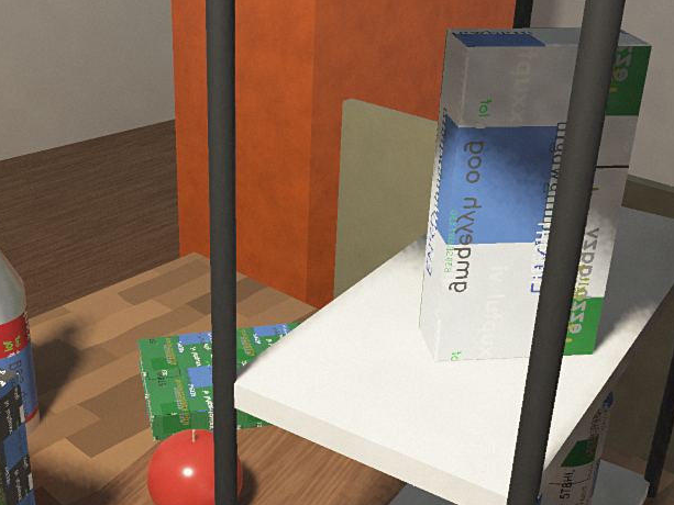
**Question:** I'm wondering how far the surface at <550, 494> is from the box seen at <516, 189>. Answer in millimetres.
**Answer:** 308 mm.

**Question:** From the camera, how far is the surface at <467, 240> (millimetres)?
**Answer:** 496 mm.

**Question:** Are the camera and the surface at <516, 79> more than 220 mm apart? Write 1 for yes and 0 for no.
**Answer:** 1

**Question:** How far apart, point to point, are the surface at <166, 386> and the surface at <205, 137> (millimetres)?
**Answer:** 1480 mm.

